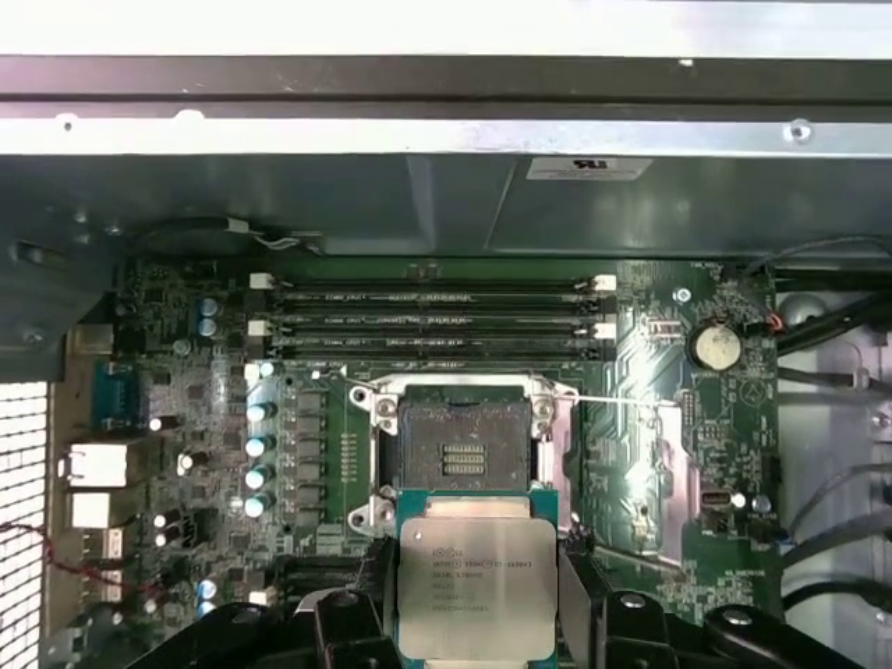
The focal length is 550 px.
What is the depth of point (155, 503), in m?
0.25
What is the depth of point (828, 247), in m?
0.23
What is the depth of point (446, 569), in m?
0.15
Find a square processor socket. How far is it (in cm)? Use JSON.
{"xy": [453, 446], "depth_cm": 24.6}
